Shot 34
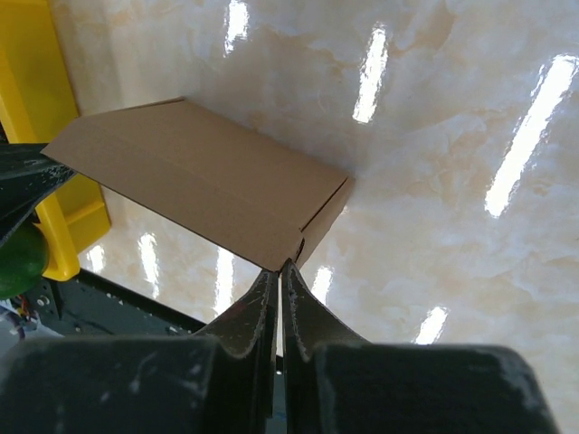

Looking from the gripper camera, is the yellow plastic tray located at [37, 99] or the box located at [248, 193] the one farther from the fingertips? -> yellow plastic tray
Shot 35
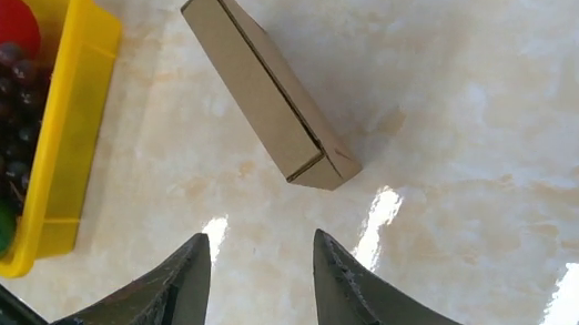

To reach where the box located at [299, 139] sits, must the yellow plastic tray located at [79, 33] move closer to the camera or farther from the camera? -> closer
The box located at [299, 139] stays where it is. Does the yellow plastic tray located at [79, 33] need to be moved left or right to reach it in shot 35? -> right
